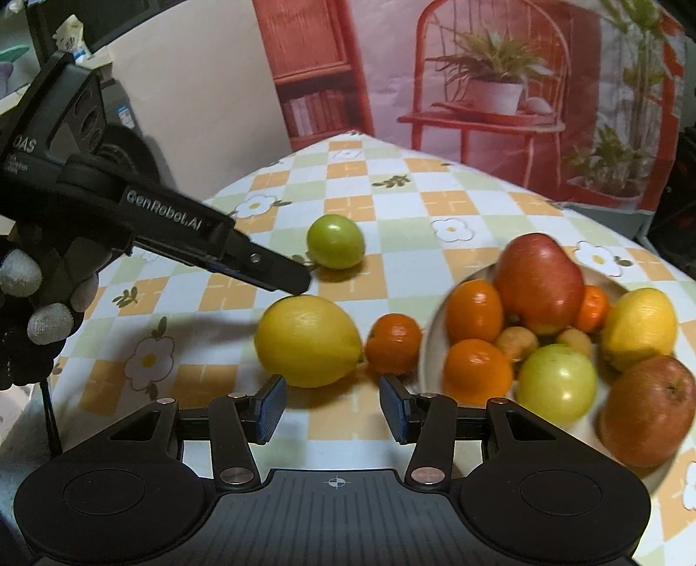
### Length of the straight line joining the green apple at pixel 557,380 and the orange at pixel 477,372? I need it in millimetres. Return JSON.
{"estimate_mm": 44}

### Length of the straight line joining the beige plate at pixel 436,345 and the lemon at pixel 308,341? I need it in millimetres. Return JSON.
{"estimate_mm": 77}

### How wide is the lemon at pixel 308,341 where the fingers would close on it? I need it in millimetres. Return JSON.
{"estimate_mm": 59}

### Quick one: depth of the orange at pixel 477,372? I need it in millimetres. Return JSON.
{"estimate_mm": 155}

